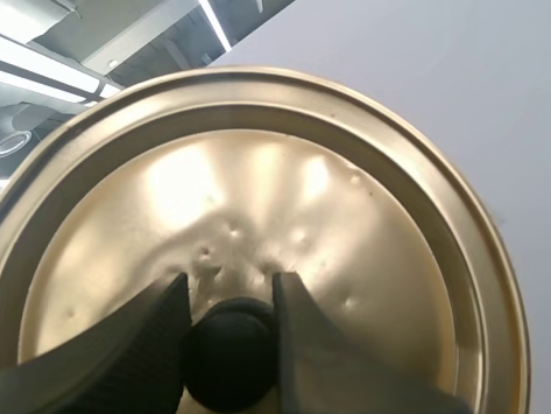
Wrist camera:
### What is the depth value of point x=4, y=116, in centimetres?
285.2 centimeters

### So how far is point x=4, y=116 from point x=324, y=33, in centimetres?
300.3 centimeters

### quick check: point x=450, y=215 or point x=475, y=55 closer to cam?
Point x=450, y=215

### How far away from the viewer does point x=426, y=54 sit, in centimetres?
44.5 centimeters

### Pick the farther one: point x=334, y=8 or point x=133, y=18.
Point x=133, y=18

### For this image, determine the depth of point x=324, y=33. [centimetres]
47.1 centimeters

